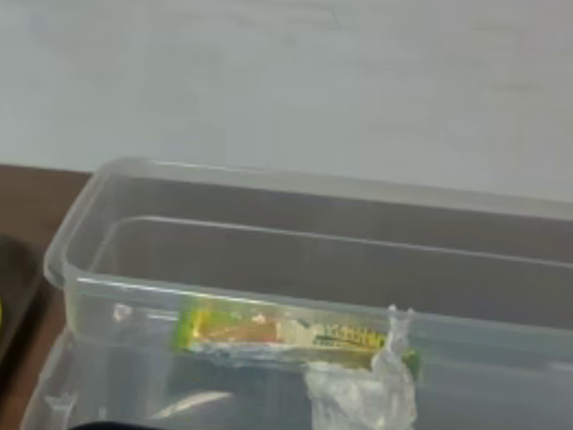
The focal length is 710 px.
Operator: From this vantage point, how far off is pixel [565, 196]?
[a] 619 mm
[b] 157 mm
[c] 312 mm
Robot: [a]
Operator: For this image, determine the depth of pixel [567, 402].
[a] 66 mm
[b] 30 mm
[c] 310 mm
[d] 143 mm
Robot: [c]
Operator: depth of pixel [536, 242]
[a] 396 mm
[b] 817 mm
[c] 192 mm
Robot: [a]
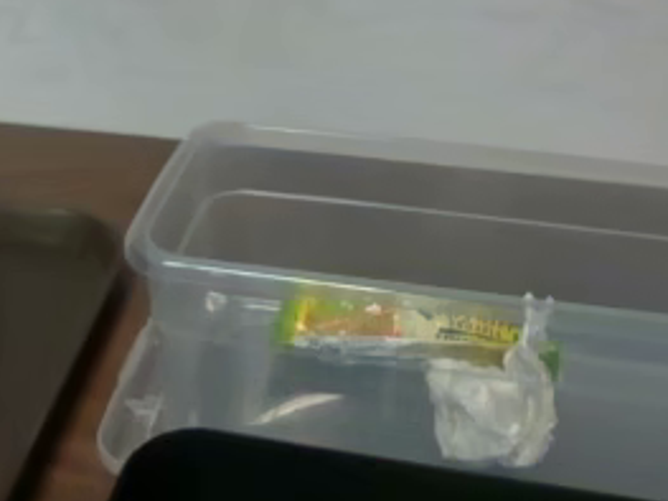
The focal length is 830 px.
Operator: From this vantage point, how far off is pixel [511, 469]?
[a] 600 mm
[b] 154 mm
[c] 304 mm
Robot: [c]
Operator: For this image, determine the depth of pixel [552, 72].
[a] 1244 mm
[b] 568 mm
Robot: [b]
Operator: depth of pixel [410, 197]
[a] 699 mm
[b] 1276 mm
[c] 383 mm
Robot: [c]
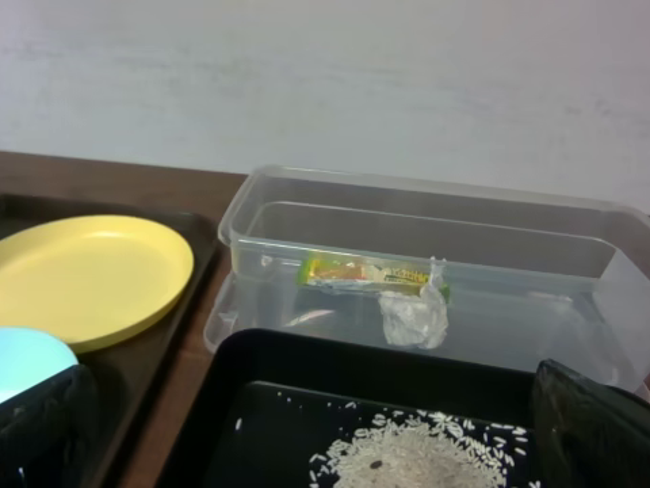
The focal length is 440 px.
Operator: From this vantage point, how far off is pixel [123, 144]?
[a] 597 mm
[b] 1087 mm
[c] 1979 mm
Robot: [a]
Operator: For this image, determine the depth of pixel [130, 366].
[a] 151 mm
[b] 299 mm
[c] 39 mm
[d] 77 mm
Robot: [b]
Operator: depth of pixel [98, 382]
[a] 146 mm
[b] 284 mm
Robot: [b]
